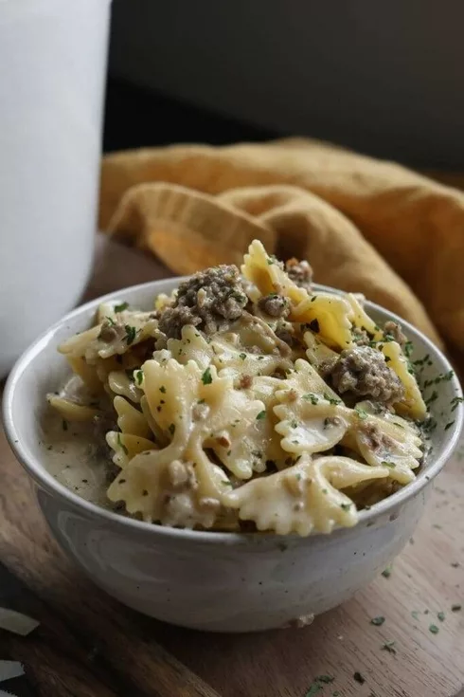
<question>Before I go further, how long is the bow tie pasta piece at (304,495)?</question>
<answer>1.6 inches.</answer>
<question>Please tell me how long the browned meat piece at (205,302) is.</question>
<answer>1.1 inches.</answer>
